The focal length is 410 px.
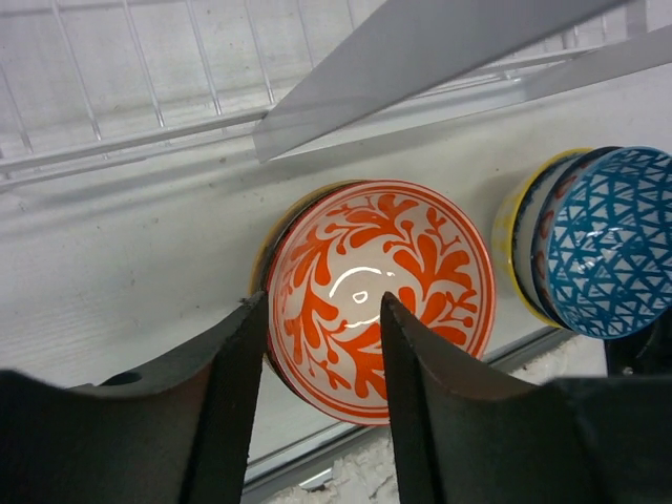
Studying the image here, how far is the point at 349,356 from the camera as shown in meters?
0.224

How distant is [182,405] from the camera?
73 millimetres

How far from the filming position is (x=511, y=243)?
0.260 m

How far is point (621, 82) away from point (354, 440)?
14.42 inches

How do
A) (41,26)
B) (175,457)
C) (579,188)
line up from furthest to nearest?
(579,188), (41,26), (175,457)

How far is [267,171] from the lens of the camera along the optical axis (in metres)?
0.246

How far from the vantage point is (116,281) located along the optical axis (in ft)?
0.730

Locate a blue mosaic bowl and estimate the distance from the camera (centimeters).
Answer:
(614, 242), 29.1 centimeters

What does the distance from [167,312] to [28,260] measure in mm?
72

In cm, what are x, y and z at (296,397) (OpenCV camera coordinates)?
(-3.0, 9.4, 27.0)

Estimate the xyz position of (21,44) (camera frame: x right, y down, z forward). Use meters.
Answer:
(-0.155, -0.101, 0.195)

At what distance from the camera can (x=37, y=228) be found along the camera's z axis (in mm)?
206

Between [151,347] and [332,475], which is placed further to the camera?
[332,475]

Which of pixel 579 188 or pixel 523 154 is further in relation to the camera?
pixel 523 154

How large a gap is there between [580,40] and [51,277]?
0.402 meters

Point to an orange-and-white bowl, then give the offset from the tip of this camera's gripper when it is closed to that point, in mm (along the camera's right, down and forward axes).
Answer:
[357,257], offset (16, -23, 79)

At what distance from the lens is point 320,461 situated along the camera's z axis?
27.9 centimetres

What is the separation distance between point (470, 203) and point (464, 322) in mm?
119

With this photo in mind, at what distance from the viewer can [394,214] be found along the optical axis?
21.2cm
